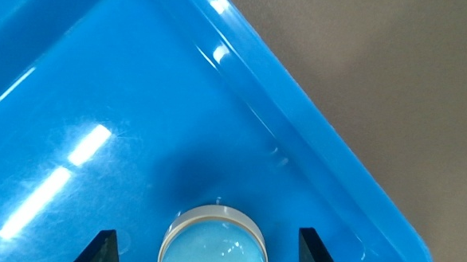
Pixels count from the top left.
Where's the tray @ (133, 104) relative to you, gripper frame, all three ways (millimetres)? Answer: 43 mm left, 68 mm up, 22 mm forward.
